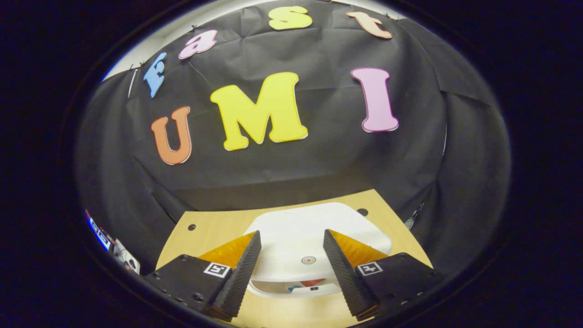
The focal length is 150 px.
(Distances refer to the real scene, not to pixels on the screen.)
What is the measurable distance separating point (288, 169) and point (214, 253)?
20.89 inches

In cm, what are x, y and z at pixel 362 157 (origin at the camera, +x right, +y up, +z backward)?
(29.2, 5.7, -56.4)

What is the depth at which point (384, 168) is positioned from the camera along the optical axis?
0.599 metres

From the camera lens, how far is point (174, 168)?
1.915 feet

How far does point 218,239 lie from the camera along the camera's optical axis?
533mm

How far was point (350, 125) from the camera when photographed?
0.494m

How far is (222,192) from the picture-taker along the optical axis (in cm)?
65.6

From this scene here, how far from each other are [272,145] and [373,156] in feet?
1.407

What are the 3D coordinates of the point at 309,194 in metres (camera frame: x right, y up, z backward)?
(0.078, -0.136, -0.675)

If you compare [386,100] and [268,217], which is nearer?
[268,217]

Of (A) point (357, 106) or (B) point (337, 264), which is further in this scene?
(A) point (357, 106)

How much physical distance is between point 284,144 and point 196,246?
683 millimetres

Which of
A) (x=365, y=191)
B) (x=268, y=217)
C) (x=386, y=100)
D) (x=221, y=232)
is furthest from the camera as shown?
(x=365, y=191)

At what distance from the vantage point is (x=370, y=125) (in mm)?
475

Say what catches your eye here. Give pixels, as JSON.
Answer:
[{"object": "lid", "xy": [314, 228]}]

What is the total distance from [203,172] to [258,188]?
0.940 ft

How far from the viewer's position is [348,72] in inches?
15.51

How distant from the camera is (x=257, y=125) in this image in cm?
51.7
